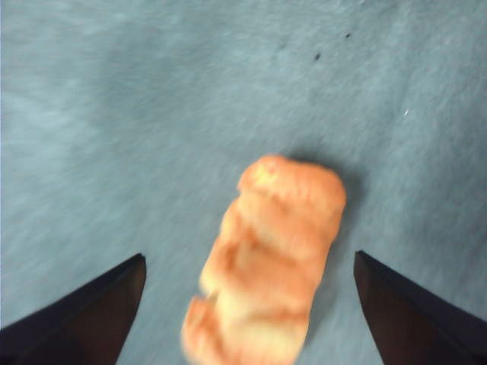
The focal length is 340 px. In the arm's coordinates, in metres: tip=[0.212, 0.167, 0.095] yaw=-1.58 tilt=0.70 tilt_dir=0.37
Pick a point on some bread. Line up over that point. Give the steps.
Bread: at (265, 255)
Going straight down, the gripper lands at: (275, 266)
Offset right in the image ~ -0.004 m
Offset up in the image ~ 0.005 m
Image right, in the arm's axes = (cos(yaw), sin(yaw)) = (cos(-1.58), sin(-1.58)) = (-0.009, -1.000)
Image up, in the arm's axes = (-sin(yaw), cos(yaw)) = (1.000, -0.009)
Move = offset right * image right + offset up * image up = -0.004 * (-0.009, -1.000) + 0.005 * (1.000, -0.009) = (0.005, 0.004) m
Target = tip + move = (0.212, 0.167) + (0.005, 0.004) = (0.217, 0.171) m
Distance to move = sqrt(0.005**2 + 0.004**2) = 0.006 m
Lined up before the move (within 0.02 m)? 0.006 < 0.02, so yes
